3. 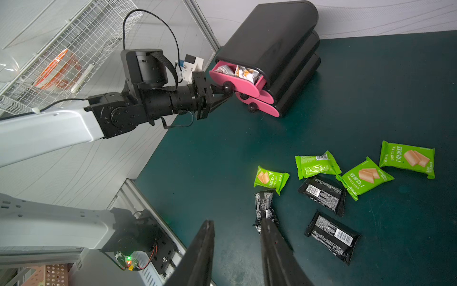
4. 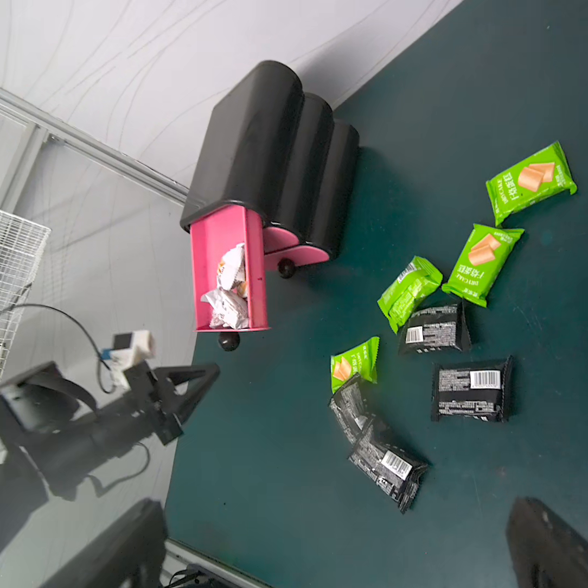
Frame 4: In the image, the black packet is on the right.
